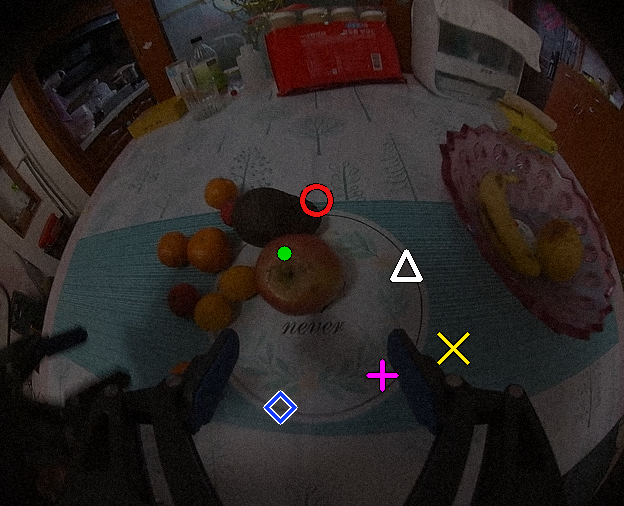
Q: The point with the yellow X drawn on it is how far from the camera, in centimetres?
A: 17.5cm.
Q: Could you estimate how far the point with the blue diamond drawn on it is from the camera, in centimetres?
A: 17.2cm.
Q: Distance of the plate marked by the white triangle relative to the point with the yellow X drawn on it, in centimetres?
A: 9.1cm.
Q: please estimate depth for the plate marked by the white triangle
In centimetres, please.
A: 21.5cm.
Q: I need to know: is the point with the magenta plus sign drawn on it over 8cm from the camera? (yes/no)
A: Yes.
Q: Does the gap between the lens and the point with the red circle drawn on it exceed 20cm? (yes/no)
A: Yes.
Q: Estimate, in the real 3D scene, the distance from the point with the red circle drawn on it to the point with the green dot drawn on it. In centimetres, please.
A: 11.5cm.
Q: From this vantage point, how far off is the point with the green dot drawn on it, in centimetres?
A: 17.0cm.
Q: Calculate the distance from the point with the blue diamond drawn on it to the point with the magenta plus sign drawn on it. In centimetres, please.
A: 8.8cm.
